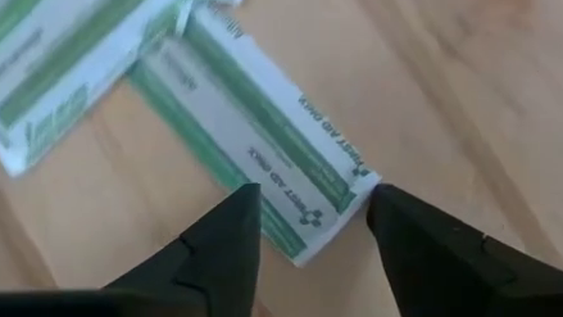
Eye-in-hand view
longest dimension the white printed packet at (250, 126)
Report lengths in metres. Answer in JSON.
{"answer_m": 0.071}
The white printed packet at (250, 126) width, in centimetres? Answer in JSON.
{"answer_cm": 3.3}
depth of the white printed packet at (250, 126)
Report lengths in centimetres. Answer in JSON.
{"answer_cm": 11.6}
